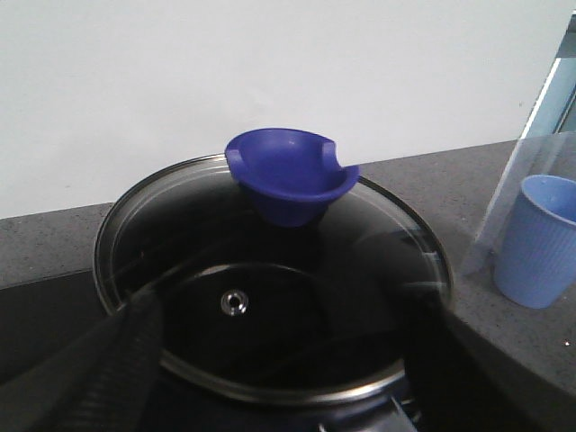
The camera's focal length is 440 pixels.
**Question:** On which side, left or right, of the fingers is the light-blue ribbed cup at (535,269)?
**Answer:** right

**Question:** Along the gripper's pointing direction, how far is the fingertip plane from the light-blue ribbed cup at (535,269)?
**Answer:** 24.1 centimeters

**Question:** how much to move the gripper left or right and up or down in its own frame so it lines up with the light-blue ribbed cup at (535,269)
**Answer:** 21.7 centimeters to the right and 12.2 centimeters down

